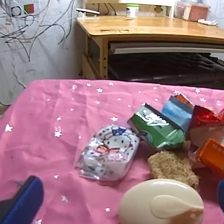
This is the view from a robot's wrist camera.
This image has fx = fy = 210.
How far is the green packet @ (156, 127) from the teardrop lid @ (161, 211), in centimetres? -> 12.2 centimetres
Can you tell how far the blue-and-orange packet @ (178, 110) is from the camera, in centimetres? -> 26.7 centimetres
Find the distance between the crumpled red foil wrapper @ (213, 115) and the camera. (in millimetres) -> 224 millimetres
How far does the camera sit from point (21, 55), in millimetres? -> 1468 millimetres
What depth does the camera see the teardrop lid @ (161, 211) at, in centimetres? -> 15.3 centimetres
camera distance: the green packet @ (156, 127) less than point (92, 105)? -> Yep
